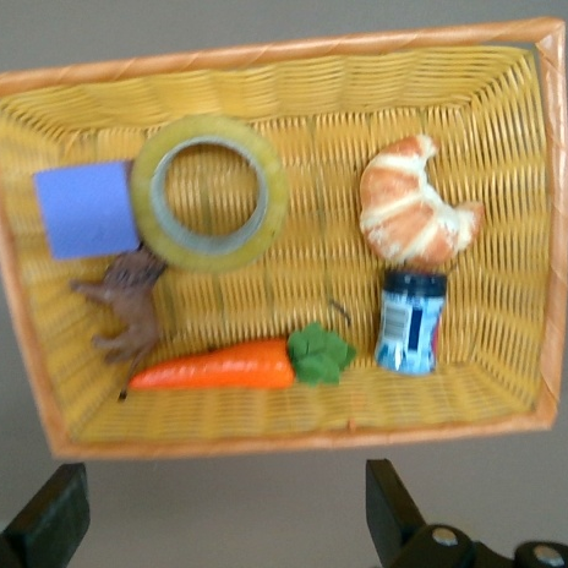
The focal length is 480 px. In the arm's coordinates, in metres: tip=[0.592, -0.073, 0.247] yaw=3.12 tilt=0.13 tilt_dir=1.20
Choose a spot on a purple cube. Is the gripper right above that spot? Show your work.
Purple cube: pixel (87, 208)
Where the gripper would land: (257, 297)
Gap right in the image ~ -0.113 m
Gap up in the image ~ 0.080 m
Image right, in the arm's axes = (cos(yaw), sin(yaw)) = (cos(3.12), sin(3.12)) = (-1.000, 0.022)
Image up, in the arm's axes = (-sin(yaw), cos(yaw)) = (-0.022, -1.000)
Move = gap right * image right + gap up * image up = -0.113 * (-1.000, 0.022) + 0.080 * (-0.022, -1.000) = (0.111, -0.082) m
New position = tip + move = (0.592, -0.073) + (0.111, -0.082) = (0.703, -0.155) m
Distance to move = sqrt(0.111**2 + (-0.082)**2) = 0.138 m
Lined up (within 0.02 m)? 0.138 >= 0.02, so no
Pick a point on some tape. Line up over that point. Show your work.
Tape: pixel (209, 191)
Where the gripper would land: (257, 297)
Gap right in the image ~ -0.037 m
Gap up in the image ~ 0.088 m
Image right, in the arm's axes = (cos(yaw), sin(yaw)) = (cos(3.12), sin(3.12)) = (-1.000, 0.022)
Image up, in the arm's axes = (-sin(yaw), cos(yaw)) = (-0.022, -1.000)
Move = gap right * image right + gap up * image up = -0.037 * (-1.000, 0.022) + 0.088 * (-0.022, -1.000) = (0.035, -0.089) m
New position = tip + move = (0.592, -0.073) + (0.035, -0.089) = (0.627, -0.162) m
Distance to move = sqrt(0.035**2 + (-0.089)**2) = 0.096 m
Already lined up (within 0.02 m)? 0.096 >= 0.02, so no
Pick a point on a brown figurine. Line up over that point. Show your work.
Brown figurine: pixel (129, 307)
Where the gripper would land: (257, 297)
Gap right in the image ~ -0.102 m
Gap up in the image ~ -0.001 m
Image right, in the arm's axes = (cos(yaw), sin(yaw)) = (cos(3.12), sin(3.12)) = (-1.000, 0.022)
Image up, in the arm's axes = (-sin(yaw), cos(yaw)) = (-0.022, -1.000)
Move = gap right * image right + gap up * image up = -0.102 * (-1.000, 0.022) + (-0.001) * (-0.022, -1.000) = (0.102, -0.001) m
New position = tip + move = (0.592, -0.073) + (0.102, -0.001) = (0.694, -0.074) m
Distance to move = sqrt(0.102**2 + (-0.001)**2) = 0.102 m
Already lined up (within 0.02 m)? 0.102 >= 0.02, so no
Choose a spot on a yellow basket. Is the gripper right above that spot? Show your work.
Yellow basket: pixel (269, 76)
Where the gripper would land: (257, 297)
Gap right in the image ~ 0.012 m
Gap up in the image ~ 0.164 m
Image right, in the arm's axes = (cos(yaw), sin(yaw)) = (cos(3.12), sin(3.12)) = (-1.000, 0.022)
Image up, in the arm's axes = (-sin(yaw), cos(yaw)) = (-0.022, -1.000)
Move = gap right * image right + gap up * image up = 0.012 * (-1.000, 0.022) + 0.164 * (-0.022, -1.000) = (-0.016, -0.164) m
New position = tip + move = (0.592, -0.073) + (-0.016, -0.164) = (0.576, -0.237) m
Distance to move = sqrt((-0.016)**2 + (-0.164)**2) = 0.165 m
Lined up (within 0.02 m)? 0.165 >= 0.02, so no
